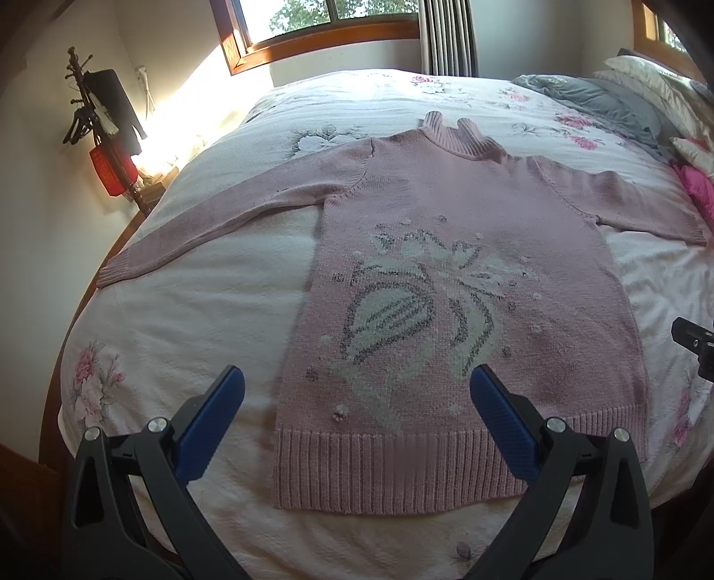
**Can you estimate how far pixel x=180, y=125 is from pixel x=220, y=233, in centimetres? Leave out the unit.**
229.9

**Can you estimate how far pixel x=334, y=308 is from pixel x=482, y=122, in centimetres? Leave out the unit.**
60.4

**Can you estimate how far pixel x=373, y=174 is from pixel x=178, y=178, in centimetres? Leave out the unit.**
48.3

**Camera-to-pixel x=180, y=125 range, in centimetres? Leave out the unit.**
164.0

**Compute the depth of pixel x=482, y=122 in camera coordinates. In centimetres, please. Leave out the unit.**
52.7

